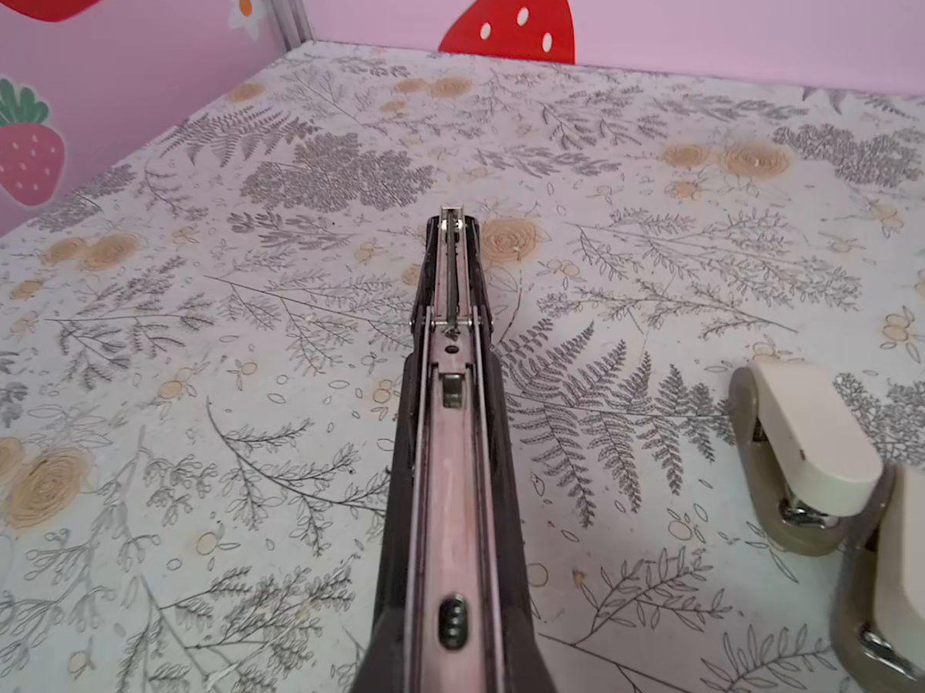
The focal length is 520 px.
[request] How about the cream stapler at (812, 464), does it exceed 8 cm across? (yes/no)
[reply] no
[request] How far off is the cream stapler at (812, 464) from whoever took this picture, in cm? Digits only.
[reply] 16.1
